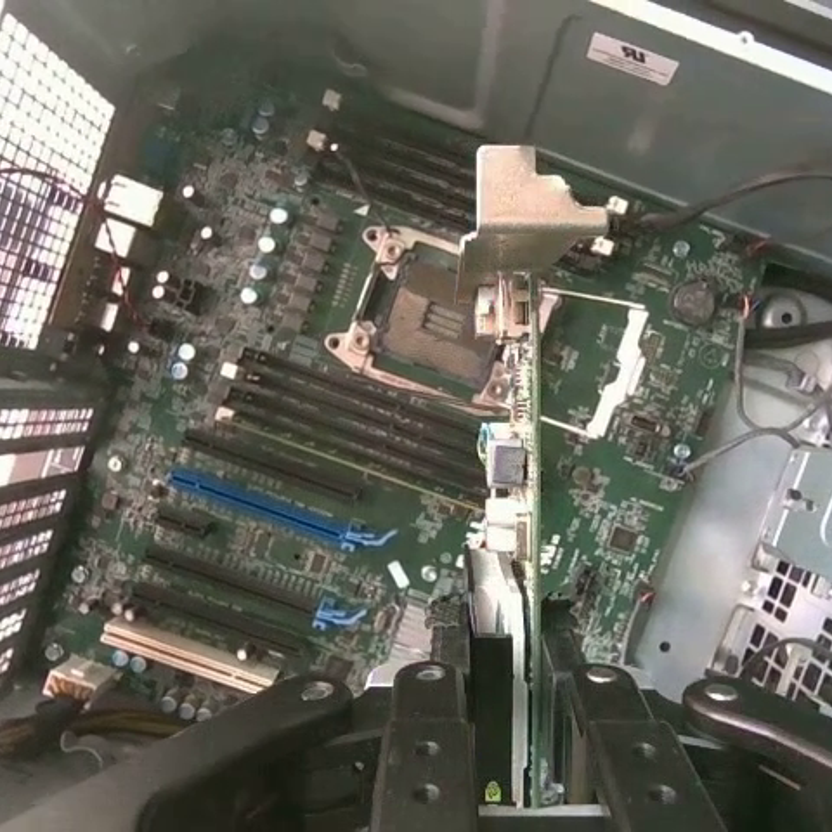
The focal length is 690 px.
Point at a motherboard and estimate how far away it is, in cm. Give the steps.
Pixel: (304, 458)
Endpoints: (102, 344), (667, 541)
Size in pixels = sqrt((667 - 102)**2 + (541 - 344)**2) = 598 px
True size ~ 29.6 cm
Distance = focal length * true size / size in pixels = 690 * 29.6 / 598 = 34.2 cm
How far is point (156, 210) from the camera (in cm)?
30.5
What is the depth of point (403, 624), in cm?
33.9
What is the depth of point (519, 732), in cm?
12.6
